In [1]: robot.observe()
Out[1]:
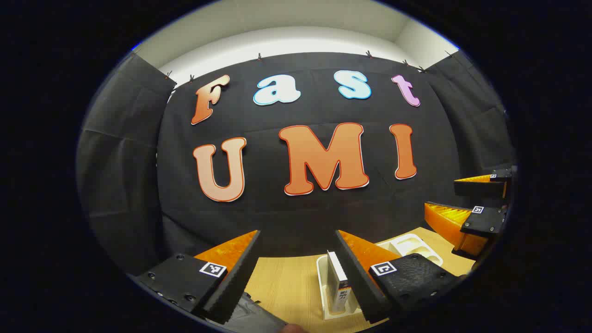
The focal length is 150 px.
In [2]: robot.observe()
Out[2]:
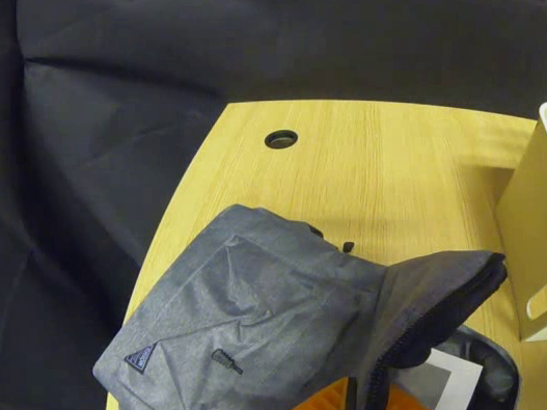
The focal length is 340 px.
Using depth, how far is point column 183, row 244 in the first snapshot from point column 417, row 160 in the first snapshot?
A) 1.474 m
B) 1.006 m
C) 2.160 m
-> A
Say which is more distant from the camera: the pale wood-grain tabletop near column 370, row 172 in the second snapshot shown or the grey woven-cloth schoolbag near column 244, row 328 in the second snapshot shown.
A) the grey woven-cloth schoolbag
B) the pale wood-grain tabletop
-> B
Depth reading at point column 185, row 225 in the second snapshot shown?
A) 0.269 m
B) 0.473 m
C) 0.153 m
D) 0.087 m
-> B
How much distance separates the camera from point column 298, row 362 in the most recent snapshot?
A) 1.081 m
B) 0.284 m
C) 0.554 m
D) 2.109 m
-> B
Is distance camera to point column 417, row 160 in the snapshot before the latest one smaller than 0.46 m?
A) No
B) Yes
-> A
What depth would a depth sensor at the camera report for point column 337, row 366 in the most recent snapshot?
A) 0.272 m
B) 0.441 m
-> A
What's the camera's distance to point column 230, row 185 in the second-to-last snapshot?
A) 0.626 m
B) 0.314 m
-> A
